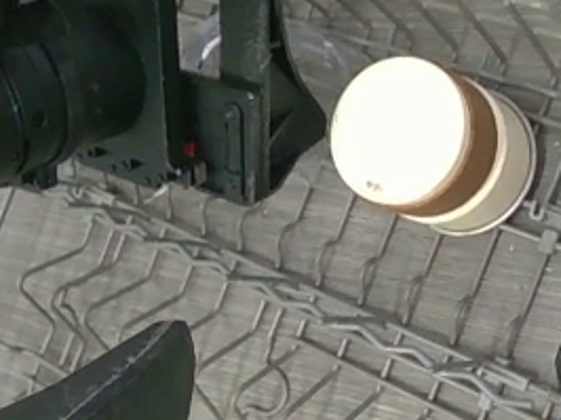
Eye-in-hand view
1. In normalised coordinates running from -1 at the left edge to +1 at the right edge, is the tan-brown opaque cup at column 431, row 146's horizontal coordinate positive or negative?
Positive.
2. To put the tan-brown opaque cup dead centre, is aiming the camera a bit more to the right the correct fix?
Yes.
